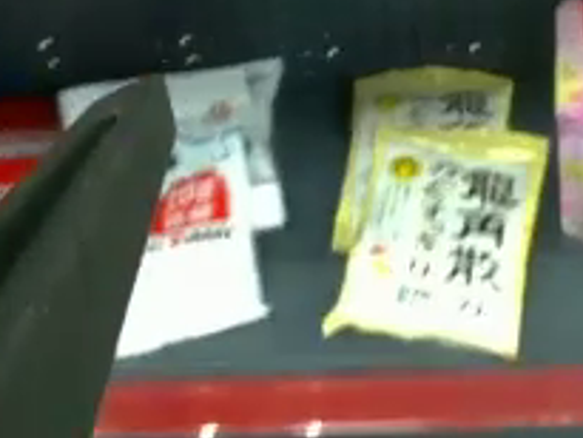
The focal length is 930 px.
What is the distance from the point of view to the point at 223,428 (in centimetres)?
67.5

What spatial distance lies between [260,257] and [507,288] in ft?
0.607

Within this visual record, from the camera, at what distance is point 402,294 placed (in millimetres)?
648

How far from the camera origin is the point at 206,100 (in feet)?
2.508

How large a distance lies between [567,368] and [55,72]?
0.512 m

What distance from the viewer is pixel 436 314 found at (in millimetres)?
637

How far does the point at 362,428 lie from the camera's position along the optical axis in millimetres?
660

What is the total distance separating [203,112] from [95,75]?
0.149 metres

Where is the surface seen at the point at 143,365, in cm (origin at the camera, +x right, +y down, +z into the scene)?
(-9.3, 9.7, 67.0)

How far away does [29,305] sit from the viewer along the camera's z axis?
0.092 meters

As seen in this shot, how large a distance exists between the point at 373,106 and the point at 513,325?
23.6 cm

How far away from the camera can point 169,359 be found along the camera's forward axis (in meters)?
0.669

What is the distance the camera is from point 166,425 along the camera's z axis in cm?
67.7

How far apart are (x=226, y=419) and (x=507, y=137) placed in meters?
0.298

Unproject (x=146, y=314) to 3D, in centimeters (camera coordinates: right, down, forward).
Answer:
(-9.3, 6.4, 67.5)

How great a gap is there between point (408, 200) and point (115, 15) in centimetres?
30.1

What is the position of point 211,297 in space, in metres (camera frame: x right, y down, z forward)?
(-0.050, 0.054, 0.678)

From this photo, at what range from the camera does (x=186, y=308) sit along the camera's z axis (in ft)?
2.224
